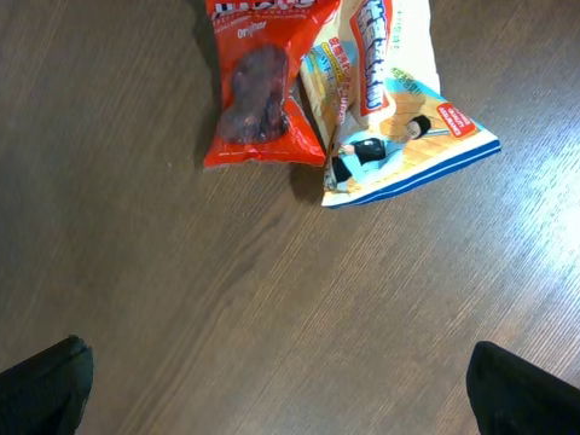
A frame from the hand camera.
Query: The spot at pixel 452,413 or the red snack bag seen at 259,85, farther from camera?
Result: My answer is the spot at pixel 452,413.
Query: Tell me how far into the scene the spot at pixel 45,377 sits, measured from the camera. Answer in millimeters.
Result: Roughly 76 millimeters from the viewpoint.
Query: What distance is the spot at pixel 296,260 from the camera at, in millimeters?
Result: Around 367 millimeters.
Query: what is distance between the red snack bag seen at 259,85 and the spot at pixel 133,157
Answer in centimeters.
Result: Looks like 15.1 centimeters.
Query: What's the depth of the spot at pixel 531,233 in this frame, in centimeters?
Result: I'd say 34.5 centimeters.
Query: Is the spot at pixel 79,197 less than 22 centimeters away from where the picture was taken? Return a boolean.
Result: false
